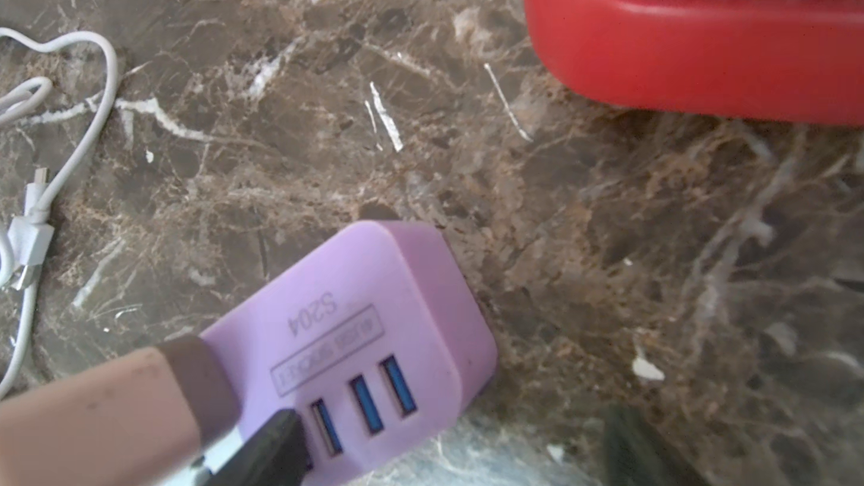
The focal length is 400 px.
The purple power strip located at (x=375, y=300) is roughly 6.6 centimeters across.
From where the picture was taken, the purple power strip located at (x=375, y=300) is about 9.4 centimeters away.
